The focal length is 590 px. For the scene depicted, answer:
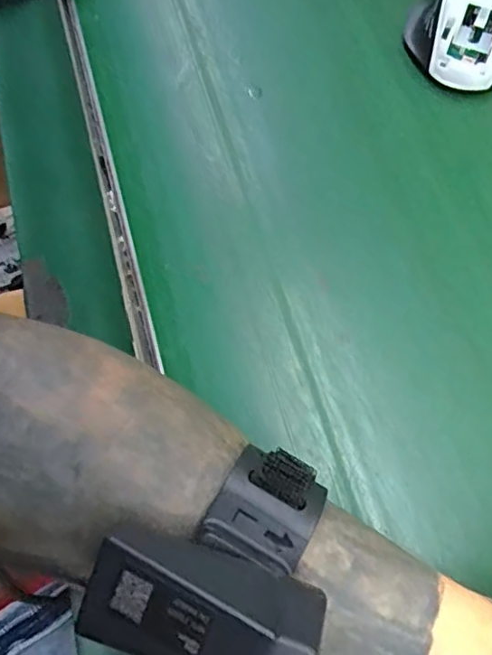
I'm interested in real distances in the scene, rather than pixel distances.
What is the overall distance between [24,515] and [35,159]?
19.6cm

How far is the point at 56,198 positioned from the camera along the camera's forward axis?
0.32m

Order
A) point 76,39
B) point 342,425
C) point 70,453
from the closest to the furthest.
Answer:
point 70,453 → point 342,425 → point 76,39

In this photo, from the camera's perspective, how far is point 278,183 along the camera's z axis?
332 mm

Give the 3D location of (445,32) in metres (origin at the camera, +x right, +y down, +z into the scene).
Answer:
(0.118, -0.175, 0.331)

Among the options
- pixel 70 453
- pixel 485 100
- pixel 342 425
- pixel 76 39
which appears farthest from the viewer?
pixel 76 39

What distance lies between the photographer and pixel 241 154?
0.34m

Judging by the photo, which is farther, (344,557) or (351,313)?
(351,313)

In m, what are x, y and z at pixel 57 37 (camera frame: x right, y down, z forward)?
(-0.122, -0.187, 0.366)

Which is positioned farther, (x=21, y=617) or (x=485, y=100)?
(x=21, y=617)

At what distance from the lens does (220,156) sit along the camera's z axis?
1.101ft

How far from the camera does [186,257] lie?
31.5 cm

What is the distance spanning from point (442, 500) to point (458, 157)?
18.8 cm

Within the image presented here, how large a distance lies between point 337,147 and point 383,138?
1.09 inches

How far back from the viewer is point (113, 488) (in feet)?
0.69

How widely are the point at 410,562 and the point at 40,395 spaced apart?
143mm

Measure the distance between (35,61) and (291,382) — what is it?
0.25 m

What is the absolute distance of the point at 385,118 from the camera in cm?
34.2

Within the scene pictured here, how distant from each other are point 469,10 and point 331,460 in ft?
0.89

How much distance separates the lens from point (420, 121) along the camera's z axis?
339mm

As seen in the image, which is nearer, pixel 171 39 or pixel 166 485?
pixel 166 485

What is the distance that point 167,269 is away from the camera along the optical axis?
31.3 centimetres

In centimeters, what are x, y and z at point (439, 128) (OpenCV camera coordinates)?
(11.5, -11.8, 33.7)
